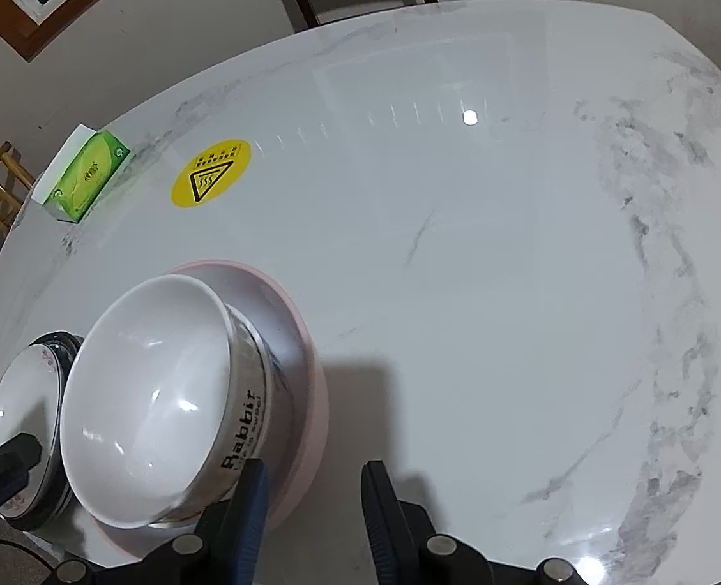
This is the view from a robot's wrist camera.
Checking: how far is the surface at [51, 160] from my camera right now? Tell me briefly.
It's 45.2 inches away.
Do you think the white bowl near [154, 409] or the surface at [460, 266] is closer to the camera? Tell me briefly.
The white bowl near [154, 409].
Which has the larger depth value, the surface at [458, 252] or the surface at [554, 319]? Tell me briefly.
Probably the surface at [458, 252].
